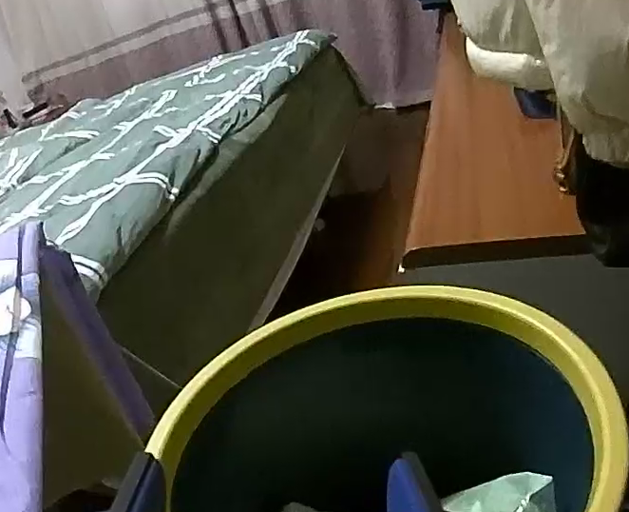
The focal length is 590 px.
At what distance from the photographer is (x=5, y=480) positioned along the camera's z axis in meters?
0.220

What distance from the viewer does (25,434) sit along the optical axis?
25.1 cm

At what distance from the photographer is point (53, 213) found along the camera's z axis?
3.630 feet

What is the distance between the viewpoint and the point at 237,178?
126.4 centimetres

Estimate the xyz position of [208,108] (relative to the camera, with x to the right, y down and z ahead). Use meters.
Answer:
(-0.262, -0.374, 1.431)

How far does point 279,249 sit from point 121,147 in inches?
19.14

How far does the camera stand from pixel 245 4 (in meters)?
2.866

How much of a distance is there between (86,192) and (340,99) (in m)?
1.132

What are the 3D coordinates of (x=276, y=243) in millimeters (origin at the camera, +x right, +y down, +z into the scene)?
(-88, -31, 1374)

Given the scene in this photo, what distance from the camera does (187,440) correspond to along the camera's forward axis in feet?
0.980

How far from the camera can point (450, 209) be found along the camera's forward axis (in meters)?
0.693

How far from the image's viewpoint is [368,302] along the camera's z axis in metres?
0.347

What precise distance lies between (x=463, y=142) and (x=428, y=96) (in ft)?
6.893

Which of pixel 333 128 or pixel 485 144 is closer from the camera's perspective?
pixel 485 144

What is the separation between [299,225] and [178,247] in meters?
0.526

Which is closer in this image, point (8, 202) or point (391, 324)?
point (391, 324)

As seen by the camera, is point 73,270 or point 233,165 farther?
point 233,165

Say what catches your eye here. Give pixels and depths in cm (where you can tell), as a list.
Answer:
- bed (90, 159)
- bin (375, 311): 34.7 cm
- wooden desk (480, 178): 74.2 cm
